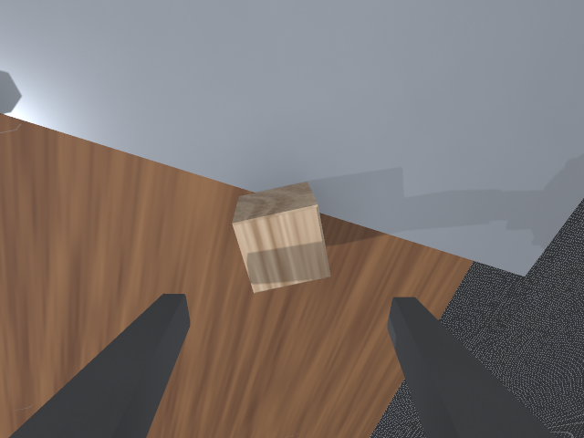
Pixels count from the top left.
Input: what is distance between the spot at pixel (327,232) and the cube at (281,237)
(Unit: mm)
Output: Approx. 47 millimetres
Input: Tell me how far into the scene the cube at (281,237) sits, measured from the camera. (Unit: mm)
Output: Approx. 126 millimetres
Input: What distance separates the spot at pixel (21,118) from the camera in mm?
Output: Approx. 133 millimetres
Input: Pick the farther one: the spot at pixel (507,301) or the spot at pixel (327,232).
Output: The spot at pixel (507,301)
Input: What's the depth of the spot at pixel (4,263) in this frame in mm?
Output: Approx. 159 millimetres
